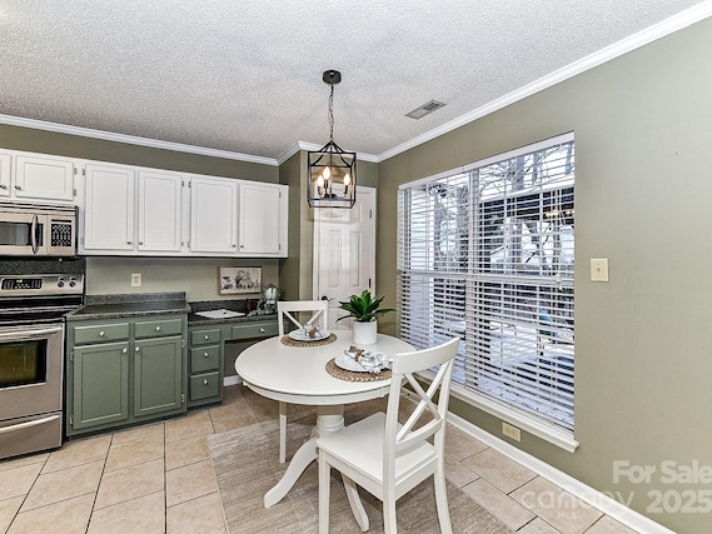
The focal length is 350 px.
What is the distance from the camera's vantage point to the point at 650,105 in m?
1.84

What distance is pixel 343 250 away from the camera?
12.1 feet

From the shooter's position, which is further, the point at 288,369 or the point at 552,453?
the point at 552,453

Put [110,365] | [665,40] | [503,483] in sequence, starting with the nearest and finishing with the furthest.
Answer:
[665,40] → [503,483] → [110,365]

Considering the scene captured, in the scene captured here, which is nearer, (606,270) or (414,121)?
(606,270)

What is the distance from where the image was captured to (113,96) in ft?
7.97

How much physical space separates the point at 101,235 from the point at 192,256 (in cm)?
75

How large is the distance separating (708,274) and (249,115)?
2994 millimetres

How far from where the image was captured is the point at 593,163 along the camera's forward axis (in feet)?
6.70

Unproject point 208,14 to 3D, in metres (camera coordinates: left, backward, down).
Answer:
(0.72, -1.65, -1.23)

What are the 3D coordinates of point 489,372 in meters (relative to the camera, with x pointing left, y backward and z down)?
(-1.00, -2.65, 0.79)

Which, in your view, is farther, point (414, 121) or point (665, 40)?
point (414, 121)

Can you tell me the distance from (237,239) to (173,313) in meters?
0.96

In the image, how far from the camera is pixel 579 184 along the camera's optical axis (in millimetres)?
2106

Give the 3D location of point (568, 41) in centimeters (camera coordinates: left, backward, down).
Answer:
(-113, -191, -121)

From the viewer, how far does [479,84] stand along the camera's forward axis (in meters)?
2.34

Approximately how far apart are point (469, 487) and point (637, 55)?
2577mm

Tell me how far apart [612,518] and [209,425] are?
2.73 m

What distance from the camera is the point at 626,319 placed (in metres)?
1.92

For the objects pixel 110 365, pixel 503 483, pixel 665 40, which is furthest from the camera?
pixel 110 365

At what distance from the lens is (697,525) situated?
168 centimetres

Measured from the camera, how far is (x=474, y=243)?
279cm

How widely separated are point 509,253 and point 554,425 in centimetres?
114
